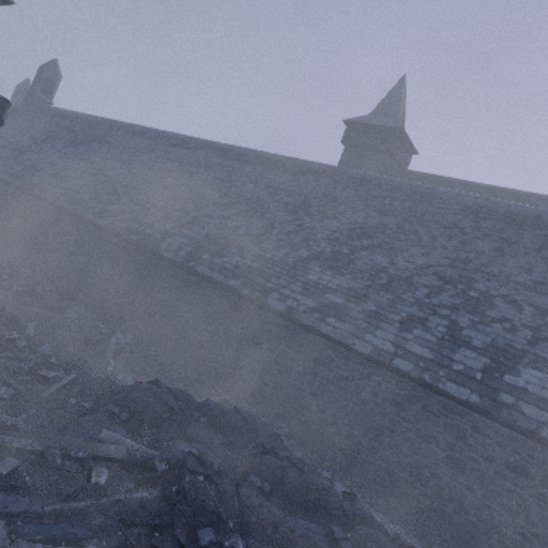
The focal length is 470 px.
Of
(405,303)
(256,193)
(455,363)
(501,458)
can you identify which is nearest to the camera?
(501,458)

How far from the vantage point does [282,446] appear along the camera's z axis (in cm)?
1119

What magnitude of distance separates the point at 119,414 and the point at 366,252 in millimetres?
9674

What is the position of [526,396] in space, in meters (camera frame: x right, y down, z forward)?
(5.27, 2.49, 11.18)

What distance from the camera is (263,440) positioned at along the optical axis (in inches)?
418

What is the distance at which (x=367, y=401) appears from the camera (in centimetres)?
1231

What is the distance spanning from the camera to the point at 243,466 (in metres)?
8.80

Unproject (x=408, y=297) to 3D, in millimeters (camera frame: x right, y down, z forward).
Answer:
(3653, 537, 13848)

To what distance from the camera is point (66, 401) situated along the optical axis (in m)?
8.94

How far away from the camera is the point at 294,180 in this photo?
20.6 metres

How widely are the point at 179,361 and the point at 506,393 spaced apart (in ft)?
27.1

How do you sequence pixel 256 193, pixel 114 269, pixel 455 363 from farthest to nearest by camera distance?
pixel 256 193 → pixel 114 269 → pixel 455 363

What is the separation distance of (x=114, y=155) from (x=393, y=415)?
19956 millimetres

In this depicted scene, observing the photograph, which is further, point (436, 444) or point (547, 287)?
point (547, 287)

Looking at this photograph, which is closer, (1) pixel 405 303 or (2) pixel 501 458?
(2) pixel 501 458

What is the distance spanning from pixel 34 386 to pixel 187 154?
1806 cm

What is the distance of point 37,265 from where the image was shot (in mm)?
20284

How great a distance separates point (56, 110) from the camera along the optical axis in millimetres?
33257

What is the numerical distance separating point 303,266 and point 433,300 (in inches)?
152

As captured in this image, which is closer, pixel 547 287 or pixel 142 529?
pixel 142 529

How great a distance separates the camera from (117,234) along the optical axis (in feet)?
57.9

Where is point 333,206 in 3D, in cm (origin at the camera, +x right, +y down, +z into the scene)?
(222, -270, 1831)

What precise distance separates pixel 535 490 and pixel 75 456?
29.1ft
